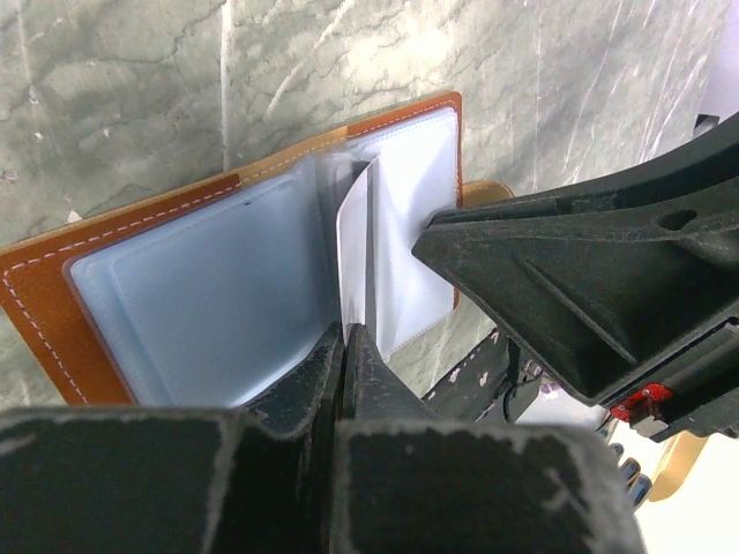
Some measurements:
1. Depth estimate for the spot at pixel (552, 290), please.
14.4 cm
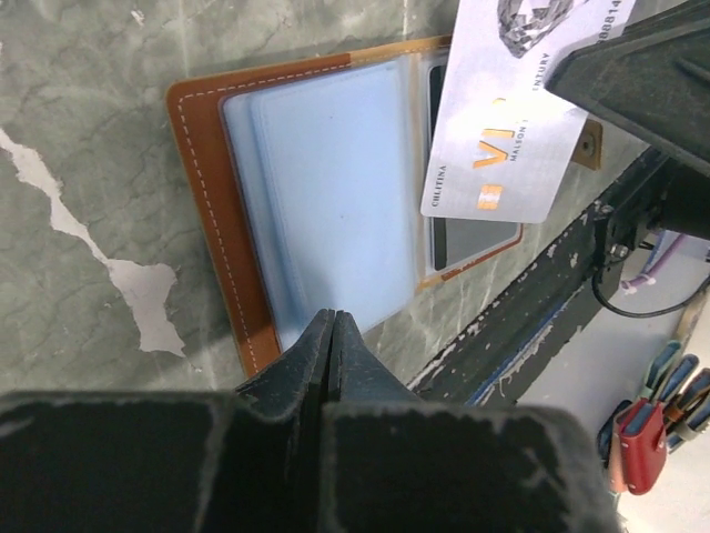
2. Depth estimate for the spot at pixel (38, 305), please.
10.9 cm
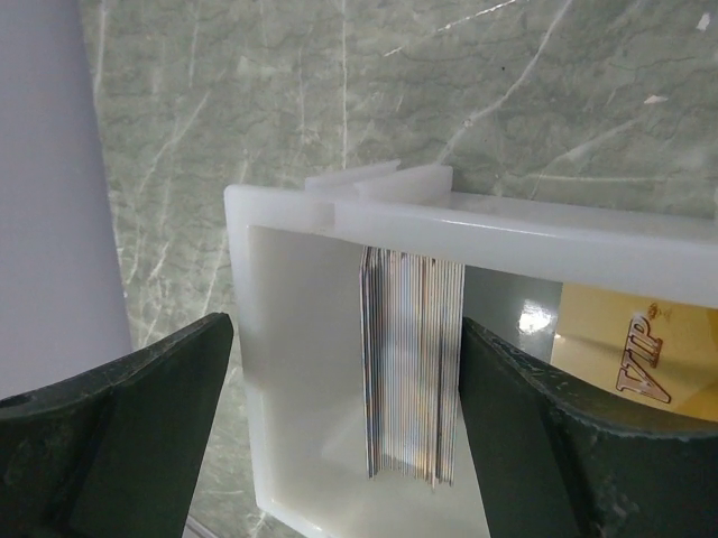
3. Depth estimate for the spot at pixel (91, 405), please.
7.4 cm
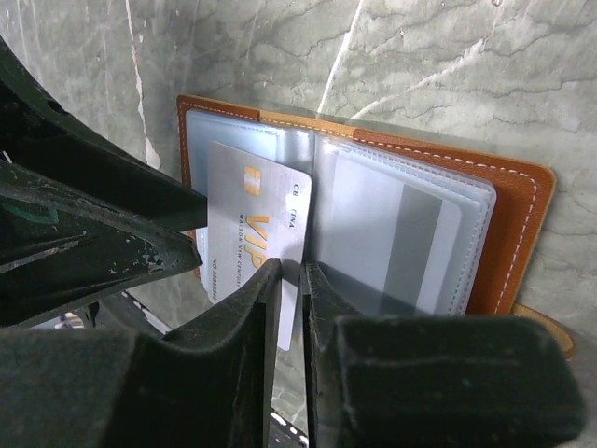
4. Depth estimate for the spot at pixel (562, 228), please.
9.4 cm
